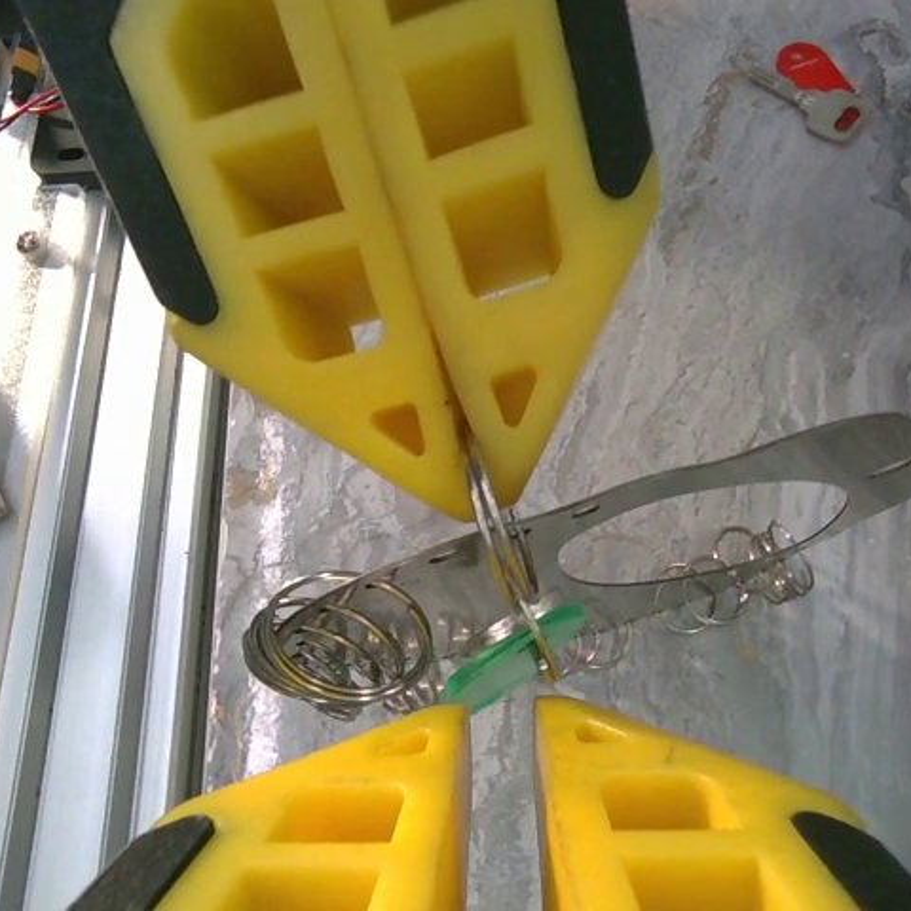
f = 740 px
- How far should the fingers shift up or down, in the wrist frame, to be in line with the red key? Use a full sentence.
- In the gripper frame, the vertical correction needed to align with the red key is 8.6cm up.
- The red key is how far from the camera? Use a full sentence.
- The estimated depth of the red key from the camera is 31.3cm.
- Based on this wrist cam shot, is the red key left of where the TCP is now?
- no
